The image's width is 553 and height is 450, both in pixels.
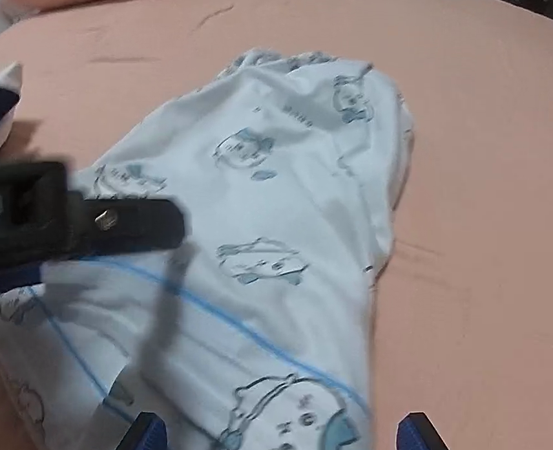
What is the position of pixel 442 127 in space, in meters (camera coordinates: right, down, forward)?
(0.146, -0.094, 0.335)

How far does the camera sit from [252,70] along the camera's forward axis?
0.903 feet

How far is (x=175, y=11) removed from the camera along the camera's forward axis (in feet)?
2.02

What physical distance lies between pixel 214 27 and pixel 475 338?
521mm

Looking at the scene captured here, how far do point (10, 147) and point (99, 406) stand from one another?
311mm

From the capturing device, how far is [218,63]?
0.42 meters

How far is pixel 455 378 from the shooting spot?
167 mm

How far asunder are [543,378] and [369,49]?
41.8 centimetres

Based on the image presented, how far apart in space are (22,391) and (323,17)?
59.5 cm

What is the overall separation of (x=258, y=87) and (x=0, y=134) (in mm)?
231

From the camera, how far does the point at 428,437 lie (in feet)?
0.32

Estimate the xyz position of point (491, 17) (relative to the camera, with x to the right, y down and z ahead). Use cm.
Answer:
(44.7, -47.8, 69.9)

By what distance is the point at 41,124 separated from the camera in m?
0.35

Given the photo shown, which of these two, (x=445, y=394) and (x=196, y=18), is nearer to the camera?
(x=445, y=394)

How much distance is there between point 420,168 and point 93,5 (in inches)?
33.81

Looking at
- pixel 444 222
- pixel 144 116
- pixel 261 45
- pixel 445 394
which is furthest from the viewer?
pixel 261 45

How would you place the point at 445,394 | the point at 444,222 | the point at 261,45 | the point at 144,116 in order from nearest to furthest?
1. the point at 445,394
2. the point at 444,222
3. the point at 144,116
4. the point at 261,45

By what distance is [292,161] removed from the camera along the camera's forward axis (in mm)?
222

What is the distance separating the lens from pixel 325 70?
28.0cm

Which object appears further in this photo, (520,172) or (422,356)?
(520,172)

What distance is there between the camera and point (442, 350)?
178mm

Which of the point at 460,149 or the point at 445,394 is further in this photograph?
the point at 460,149

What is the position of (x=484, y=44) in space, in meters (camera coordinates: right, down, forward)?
(0.319, -0.307, 0.535)
